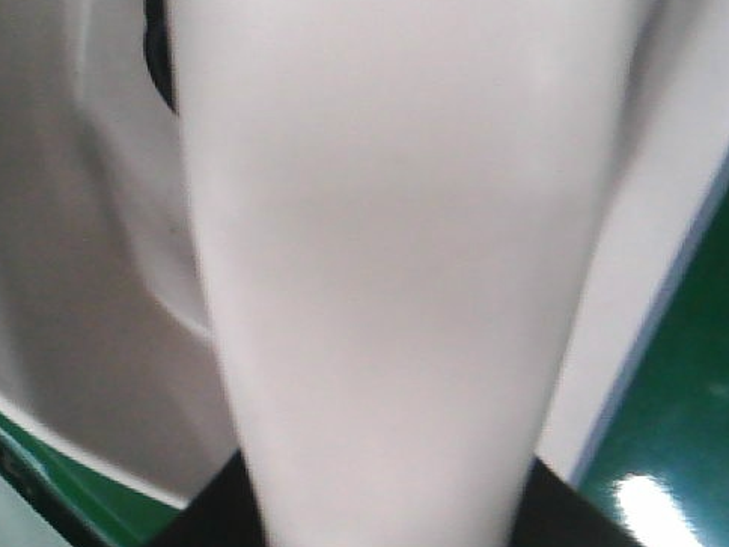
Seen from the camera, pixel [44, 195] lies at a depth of 17.0 centimeters.
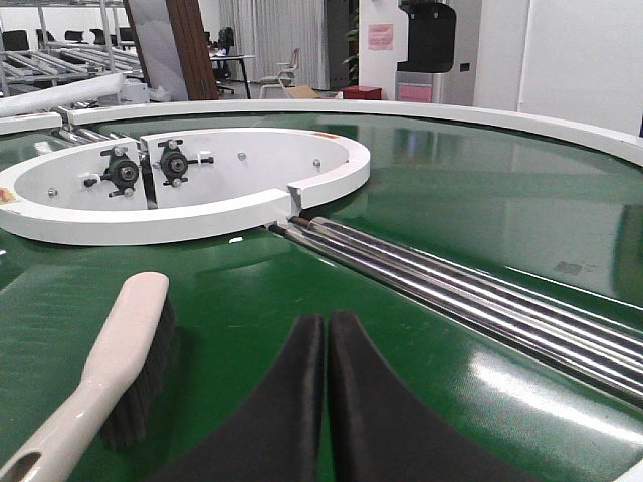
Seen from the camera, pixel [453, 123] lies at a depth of 140.0 centimeters.
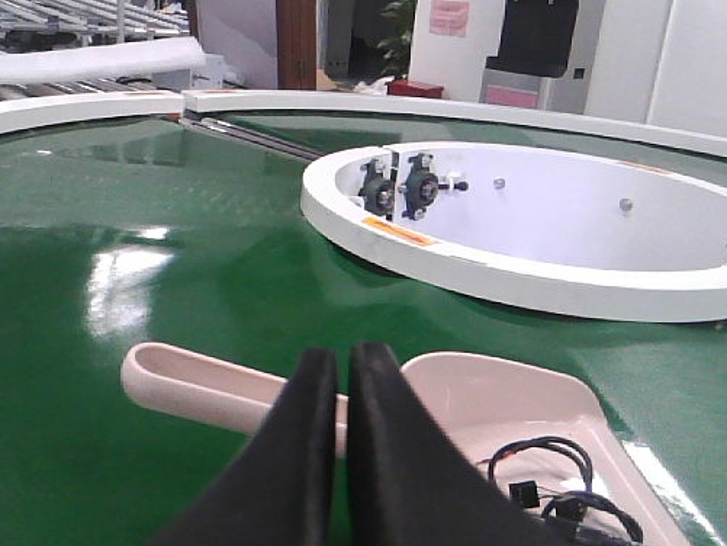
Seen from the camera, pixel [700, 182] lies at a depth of 103.7 centimeters.
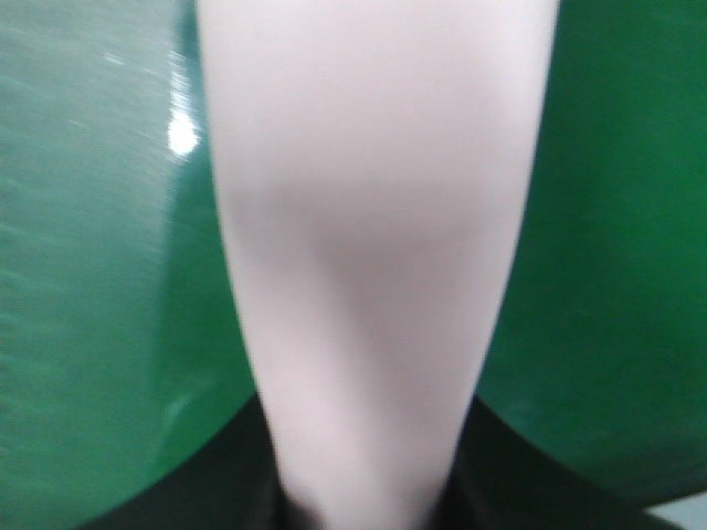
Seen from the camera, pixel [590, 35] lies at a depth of 23.0 centimeters.
